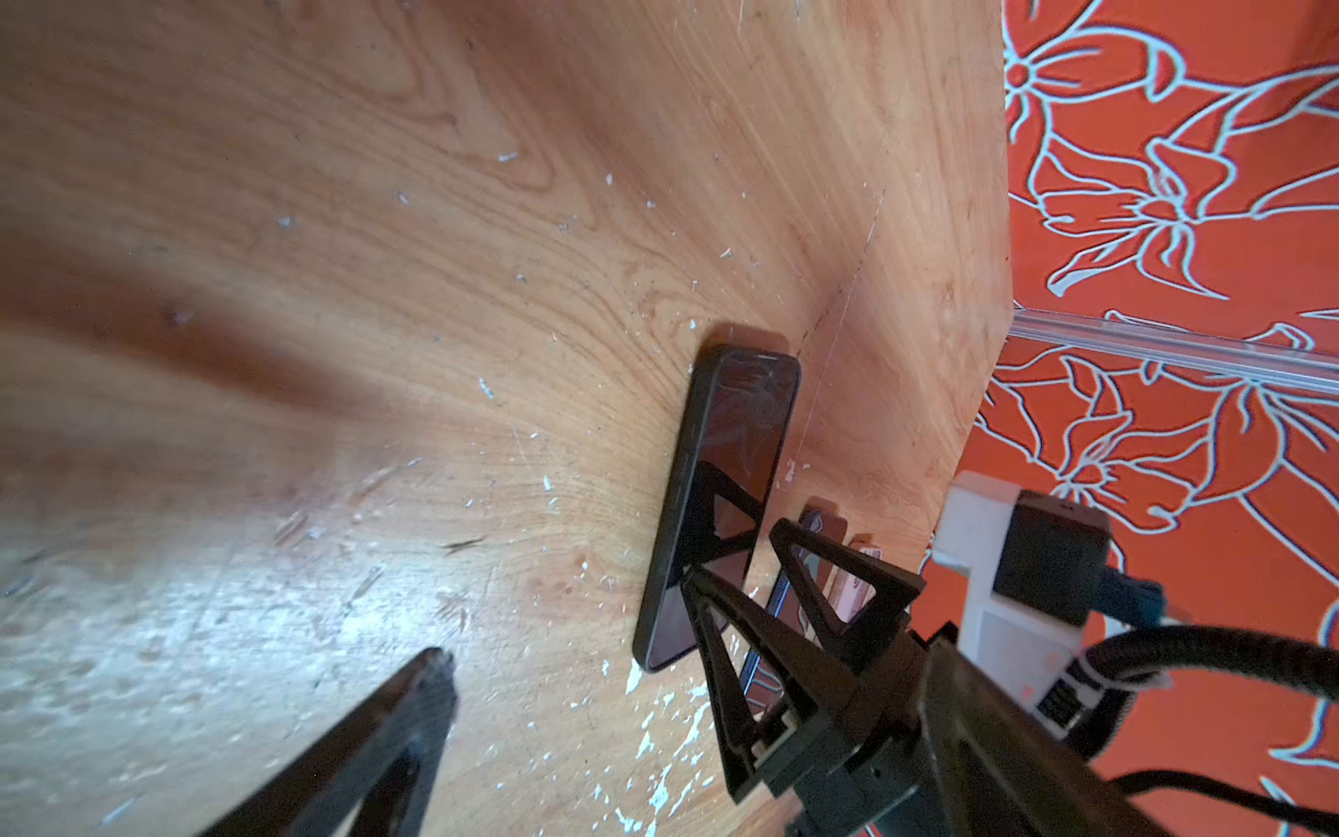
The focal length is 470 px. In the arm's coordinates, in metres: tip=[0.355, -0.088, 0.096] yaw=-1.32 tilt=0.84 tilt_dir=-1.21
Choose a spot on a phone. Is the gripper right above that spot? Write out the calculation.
Phone: pixel (746, 381)
Spot straight below the gripper: (487, 511)
Error right in the picture ≈ 0.122 m
Error up in the picture ≈ 0.010 m
Picture right, in the arm's axes = (cos(yaw), sin(yaw)) = (cos(-1.32), sin(-1.32)) = (0.248, -0.969)
Picture up, in the arm's axes = (-sin(yaw), cos(yaw)) = (0.969, 0.248)
Move = error right · picture right + error up · picture up = 0.122 · (0.248, -0.969) + 0.010 · (0.969, 0.248) = (0.040, -0.116) m
Target = tip + move = (0.355, -0.088) + (0.040, -0.116) = (0.395, -0.204) m
Distance to move = √(0.040² + (-0.116)²) = 0.123 m
Lined up (within 0.02 m)? 0.123 ≥ 0.02, so no
